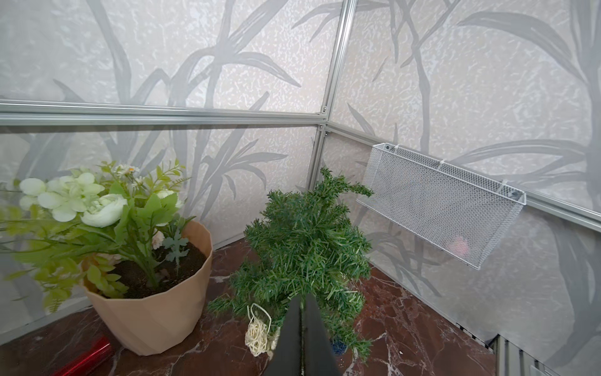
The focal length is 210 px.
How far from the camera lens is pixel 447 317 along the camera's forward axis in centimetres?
66.5

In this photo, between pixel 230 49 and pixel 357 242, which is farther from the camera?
pixel 230 49

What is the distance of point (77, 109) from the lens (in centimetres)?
33.7

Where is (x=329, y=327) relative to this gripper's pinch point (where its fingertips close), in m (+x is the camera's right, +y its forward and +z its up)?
(0.047, 0.236, -0.156)

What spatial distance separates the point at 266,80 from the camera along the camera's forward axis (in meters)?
0.604

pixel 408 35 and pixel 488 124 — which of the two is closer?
pixel 488 124

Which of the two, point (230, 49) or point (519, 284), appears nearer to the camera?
point (230, 49)

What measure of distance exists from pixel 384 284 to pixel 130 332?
64.1cm

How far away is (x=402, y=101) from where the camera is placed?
2.131ft

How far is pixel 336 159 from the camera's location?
0.849m

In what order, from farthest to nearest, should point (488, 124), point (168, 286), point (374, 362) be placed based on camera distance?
point (488, 124) → point (374, 362) → point (168, 286)

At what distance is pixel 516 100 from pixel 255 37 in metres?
0.638

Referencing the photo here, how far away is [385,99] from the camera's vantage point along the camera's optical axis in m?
0.682

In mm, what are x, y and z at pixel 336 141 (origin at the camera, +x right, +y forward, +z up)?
(147, 835, 170)

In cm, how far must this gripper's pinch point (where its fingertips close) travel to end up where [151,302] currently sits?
33.5

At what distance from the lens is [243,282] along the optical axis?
354mm

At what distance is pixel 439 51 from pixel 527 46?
17.0 cm

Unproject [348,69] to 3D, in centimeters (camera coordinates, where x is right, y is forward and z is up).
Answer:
(17.4, 74.3, 38.9)

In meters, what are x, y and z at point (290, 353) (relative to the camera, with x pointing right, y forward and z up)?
(-0.003, 0.063, -0.047)

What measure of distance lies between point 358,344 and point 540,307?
0.543 meters

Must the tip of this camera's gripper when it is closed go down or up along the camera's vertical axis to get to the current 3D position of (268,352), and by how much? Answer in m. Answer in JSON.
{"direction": "down", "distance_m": 0.162}

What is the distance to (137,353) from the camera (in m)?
0.394

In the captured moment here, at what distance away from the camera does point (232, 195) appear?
0.681 m

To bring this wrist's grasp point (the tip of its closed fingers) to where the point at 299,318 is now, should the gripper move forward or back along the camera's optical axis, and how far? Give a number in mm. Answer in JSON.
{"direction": "back", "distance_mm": 18}

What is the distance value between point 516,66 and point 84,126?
2.943 feet

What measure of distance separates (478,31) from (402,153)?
0.313m

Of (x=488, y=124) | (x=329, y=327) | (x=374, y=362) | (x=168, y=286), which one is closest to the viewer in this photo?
(x=329, y=327)
